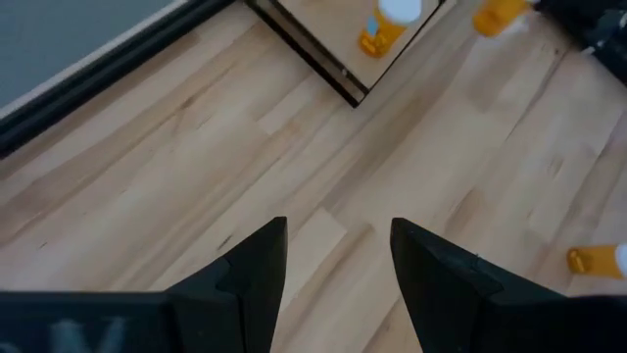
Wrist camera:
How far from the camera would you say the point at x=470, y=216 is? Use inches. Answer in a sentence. The point at x=470, y=216 has a depth from the camera of 16.0 in.
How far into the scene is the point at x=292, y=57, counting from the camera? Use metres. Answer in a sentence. The distance from the camera to the point at x=292, y=57 is 0.394 m.
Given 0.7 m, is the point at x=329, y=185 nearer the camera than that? Yes.
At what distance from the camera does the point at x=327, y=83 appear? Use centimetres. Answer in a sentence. Measured from the camera, the point at x=327, y=83 is 39.9 cm away.
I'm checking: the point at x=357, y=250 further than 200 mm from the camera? Yes.
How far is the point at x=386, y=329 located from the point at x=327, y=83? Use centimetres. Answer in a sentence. The point at x=327, y=83 lies at a distance from the point at x=386, y=329 of about 29.7 cm.
